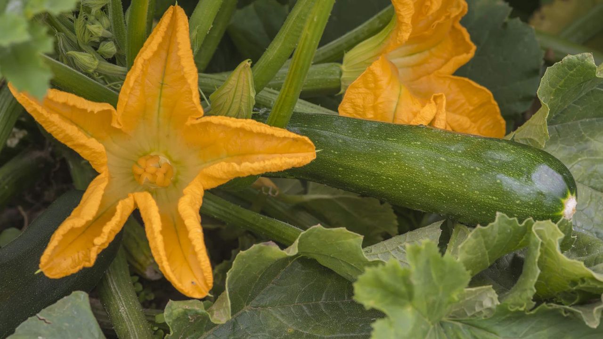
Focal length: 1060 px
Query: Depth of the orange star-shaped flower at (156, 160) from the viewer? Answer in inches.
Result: 23.4
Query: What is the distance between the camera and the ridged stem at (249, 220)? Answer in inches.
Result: 25.7
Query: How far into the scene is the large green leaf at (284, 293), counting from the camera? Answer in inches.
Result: 24.4
